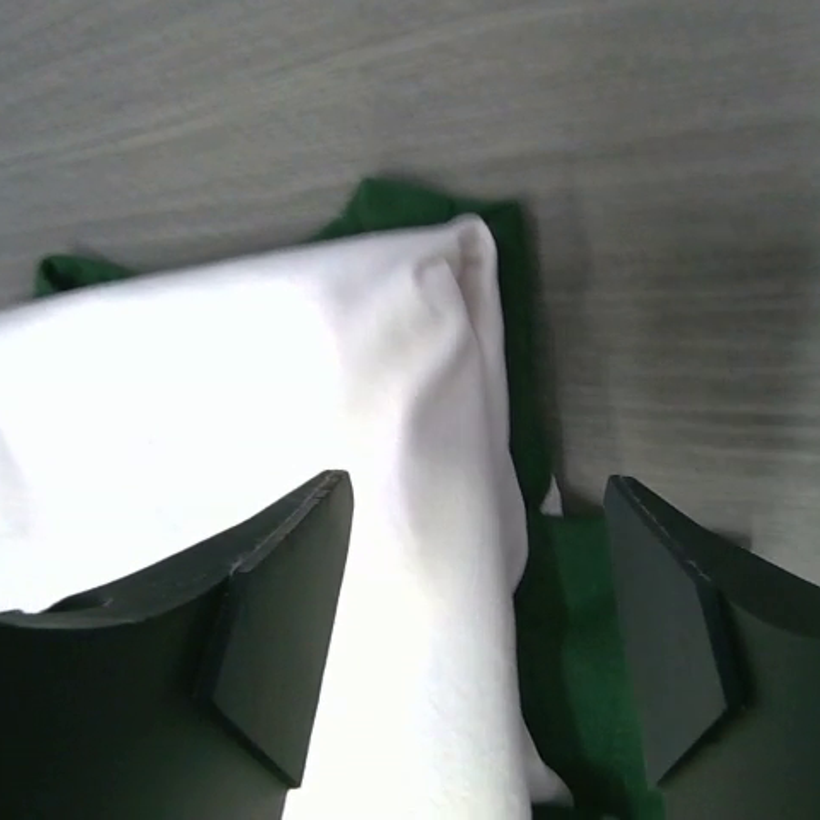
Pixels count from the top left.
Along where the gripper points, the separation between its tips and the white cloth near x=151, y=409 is 63 mm.
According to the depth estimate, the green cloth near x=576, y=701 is 195 mm from the camera.
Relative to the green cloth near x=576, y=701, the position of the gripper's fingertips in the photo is higher.
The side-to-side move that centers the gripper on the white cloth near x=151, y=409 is 111 mm left.
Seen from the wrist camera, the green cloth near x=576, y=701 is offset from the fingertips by 29 mm right.
